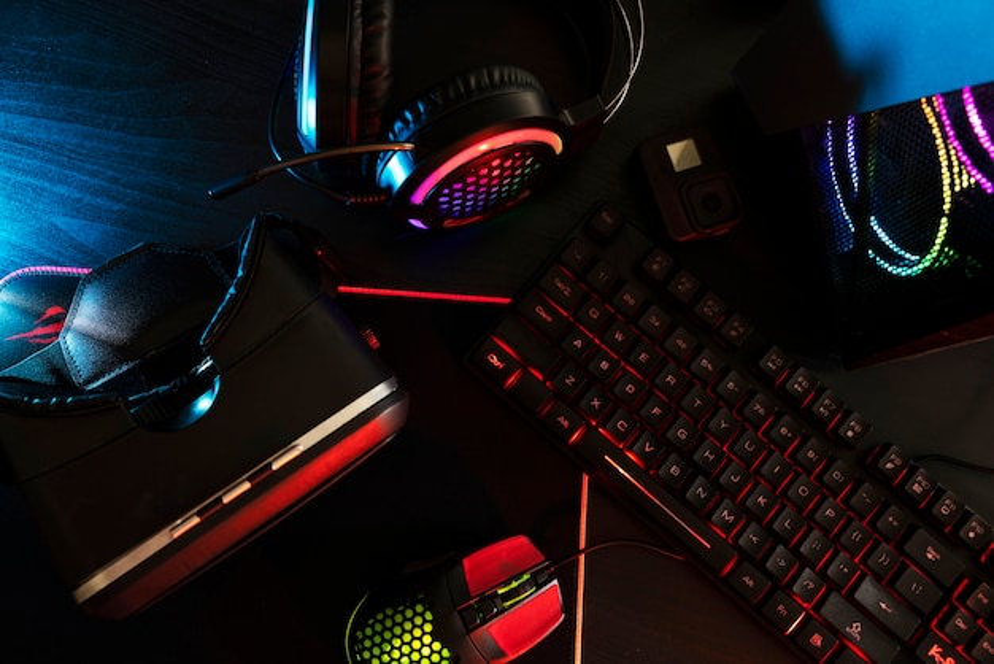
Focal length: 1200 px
dist the spacebar key @ (654, 499) to the headset ear cup @ (472, 146)? Answer in inches.

8.8 inches.

In the actual world, the keyboard key @ (886, 609) is how far from the mouse red accent @ (499, 563)? Answer in inches.

8.6 inches.

Give the depth of the headset ear cup @ (472, 146) relative to the camera. Answer in inches.

24.2 inches.

